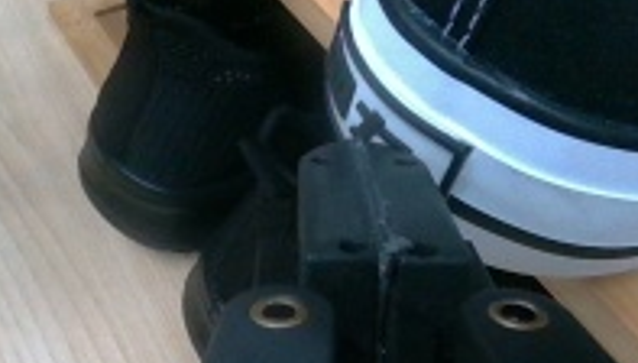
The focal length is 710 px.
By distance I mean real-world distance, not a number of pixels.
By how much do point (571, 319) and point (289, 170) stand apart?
134mm

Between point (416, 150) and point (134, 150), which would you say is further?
point (134, 150)

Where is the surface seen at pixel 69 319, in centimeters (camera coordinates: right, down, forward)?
(-10.8, 6.0, 30.1)

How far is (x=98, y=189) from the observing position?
29.5cm

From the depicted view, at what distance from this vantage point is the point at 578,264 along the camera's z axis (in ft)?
0.427

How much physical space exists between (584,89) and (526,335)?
58mm

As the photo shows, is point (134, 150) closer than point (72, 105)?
Yes

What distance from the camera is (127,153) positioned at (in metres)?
0.279

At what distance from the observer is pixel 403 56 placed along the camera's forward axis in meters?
0.127

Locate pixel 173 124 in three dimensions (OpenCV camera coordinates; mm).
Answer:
(-56, -22, 267)

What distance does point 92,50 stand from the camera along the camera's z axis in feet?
1.249

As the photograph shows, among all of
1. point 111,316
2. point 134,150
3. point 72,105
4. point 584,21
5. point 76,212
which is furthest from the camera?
point 72,105

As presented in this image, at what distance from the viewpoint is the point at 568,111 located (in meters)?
0.116

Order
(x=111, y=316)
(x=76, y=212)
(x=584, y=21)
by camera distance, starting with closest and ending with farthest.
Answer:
1. (x=584, y=21)
2. (x=111, y=316)
3. (x=76, y=212)

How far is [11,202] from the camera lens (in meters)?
0.331

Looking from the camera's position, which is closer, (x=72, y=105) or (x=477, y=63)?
(x=477, y=63)

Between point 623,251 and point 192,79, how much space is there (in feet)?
0.555

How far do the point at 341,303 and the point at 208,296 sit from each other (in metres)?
0.185

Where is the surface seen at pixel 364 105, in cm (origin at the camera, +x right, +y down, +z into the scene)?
(0.8, -1.3, 12.5)

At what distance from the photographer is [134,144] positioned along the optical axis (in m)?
0.275

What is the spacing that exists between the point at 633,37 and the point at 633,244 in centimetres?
3.8

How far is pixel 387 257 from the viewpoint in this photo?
8.1 cm
